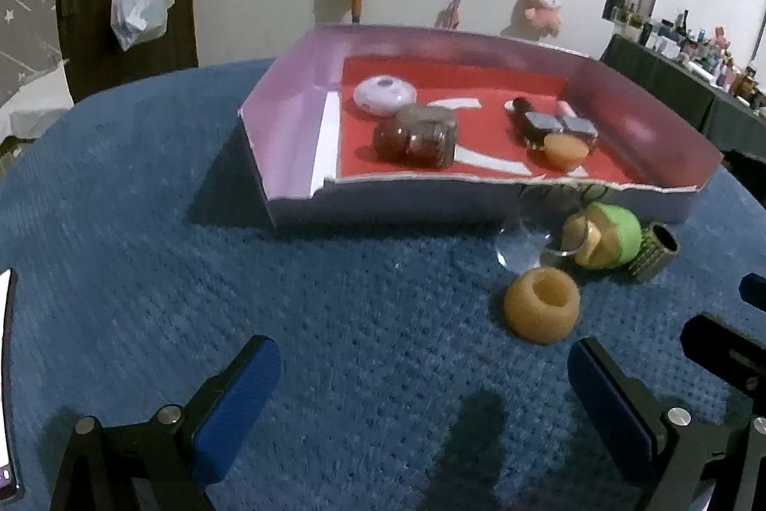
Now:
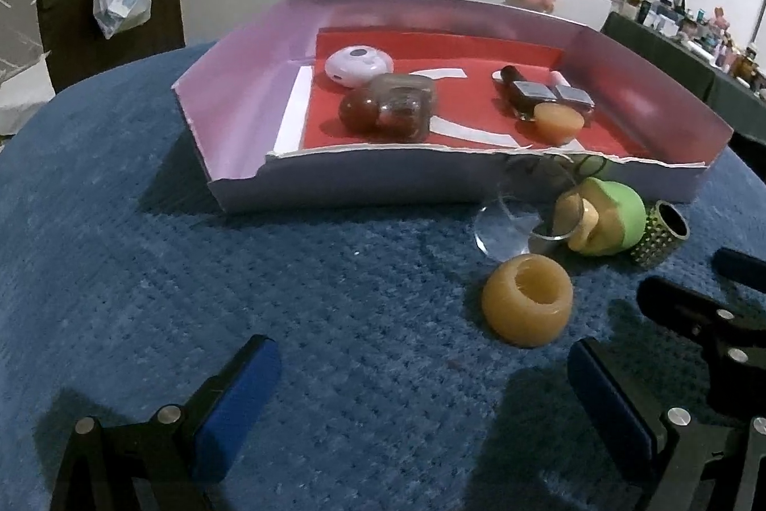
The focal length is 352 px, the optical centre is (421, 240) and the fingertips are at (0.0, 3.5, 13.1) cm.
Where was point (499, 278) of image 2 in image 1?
[519, 286]
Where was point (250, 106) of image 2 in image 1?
[285, 130]
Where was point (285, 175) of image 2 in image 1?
[335, 197]
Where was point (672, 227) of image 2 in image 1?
[664, 244]
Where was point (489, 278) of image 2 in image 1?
[510, 287]
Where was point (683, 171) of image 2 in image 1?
[675, 195]
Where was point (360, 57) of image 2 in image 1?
[387, 88]
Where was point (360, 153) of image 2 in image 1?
[402, 182]
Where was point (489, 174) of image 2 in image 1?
[509, 200]
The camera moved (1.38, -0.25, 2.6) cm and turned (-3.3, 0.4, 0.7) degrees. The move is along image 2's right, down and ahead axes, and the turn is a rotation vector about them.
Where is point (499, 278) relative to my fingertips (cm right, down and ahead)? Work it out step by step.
In image 1: (519, 286)
Lens distortion: too large to triangulate
Estimated depth ≈ 12.7 cm
Right of the camera = (x - centre x) * depth / focal length = (499 - 421) * 12.7 / 352 = 2.8 cm
Down from the camera = (y - centre y) * depth / focal length = (278 - 240) * 12.7 / 352 = 1.4 cm
From the fingertips = (right, down, depth) - fingertips = (2.8, 1.4, 12.7) - (0.0, 3.5, 13.1) = (2.8, -2.1, -0.4) cm
Is that point where the fingertips would close? no
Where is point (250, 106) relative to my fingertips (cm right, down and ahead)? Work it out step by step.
In image 1: (285, 130)
Lens distortion: too large to triangulate
Estimated depth ≈ 19.7 cm
Right of the camera ≈ -11.1 cm
Down from the camera ≈ -8.7 cm
From the fingertips = (right, down, depth) - fingertips = (-11.1, -8.7, 19.7) - (0.0, 3.5, 13.1) = (-11.1, -12.2, 6.6) cm
Is that point where the fingertips would close? no
